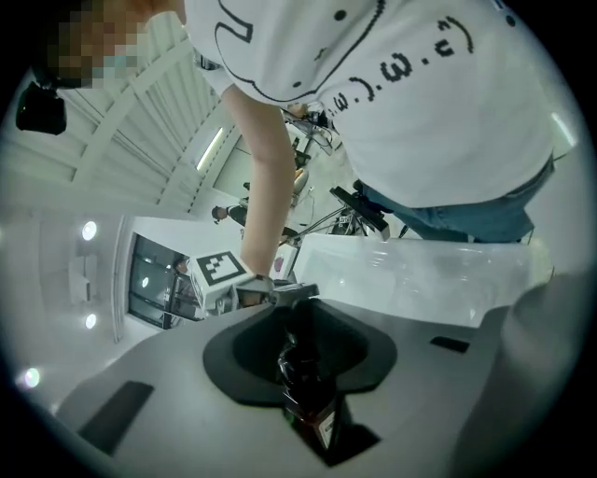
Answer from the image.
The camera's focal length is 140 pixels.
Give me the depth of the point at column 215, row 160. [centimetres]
It's about 371.0cm away.
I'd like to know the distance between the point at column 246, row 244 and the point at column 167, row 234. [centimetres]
The distance is about 471.3cm.
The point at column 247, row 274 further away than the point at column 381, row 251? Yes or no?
no
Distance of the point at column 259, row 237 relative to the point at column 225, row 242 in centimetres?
roughly 422.1cm
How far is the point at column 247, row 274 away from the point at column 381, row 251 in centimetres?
27.2cm
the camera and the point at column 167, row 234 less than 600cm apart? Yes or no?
yes
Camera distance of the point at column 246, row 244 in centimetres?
That's 24.3cm.
